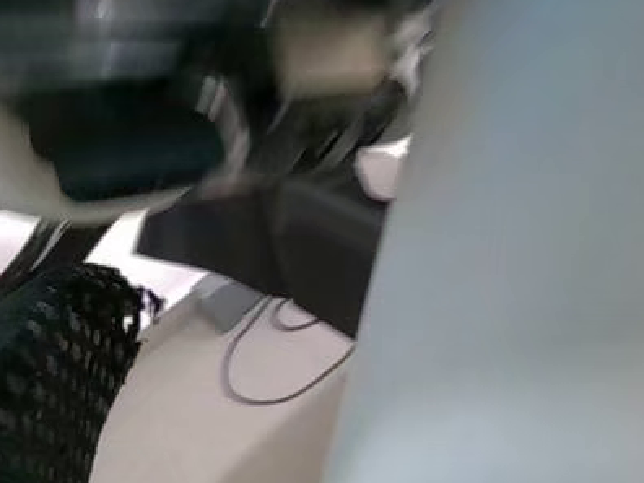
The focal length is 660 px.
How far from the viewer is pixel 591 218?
62mm

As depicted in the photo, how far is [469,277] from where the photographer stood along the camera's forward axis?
68mm

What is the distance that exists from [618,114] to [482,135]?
1.2 centimetres

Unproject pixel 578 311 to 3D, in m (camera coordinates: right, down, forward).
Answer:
(0.024, 0.007, 0.064)

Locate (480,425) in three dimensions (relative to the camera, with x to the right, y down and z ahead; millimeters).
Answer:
(16, 19, 68)

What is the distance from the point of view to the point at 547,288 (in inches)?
2.54

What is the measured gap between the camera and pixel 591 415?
6.5 cm

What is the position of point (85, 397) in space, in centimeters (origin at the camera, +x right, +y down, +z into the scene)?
(-2.8, 1.8, 7.5)

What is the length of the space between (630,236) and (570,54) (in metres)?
0.017

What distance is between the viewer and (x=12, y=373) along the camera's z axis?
6.4 centimetres

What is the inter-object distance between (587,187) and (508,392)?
0.021 metres

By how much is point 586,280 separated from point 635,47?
21mm

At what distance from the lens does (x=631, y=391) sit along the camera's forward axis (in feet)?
0.210

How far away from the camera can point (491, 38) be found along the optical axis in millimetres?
65

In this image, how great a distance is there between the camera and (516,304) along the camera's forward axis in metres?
0.066

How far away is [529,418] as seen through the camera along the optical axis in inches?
2.61

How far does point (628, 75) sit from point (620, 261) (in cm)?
1.6
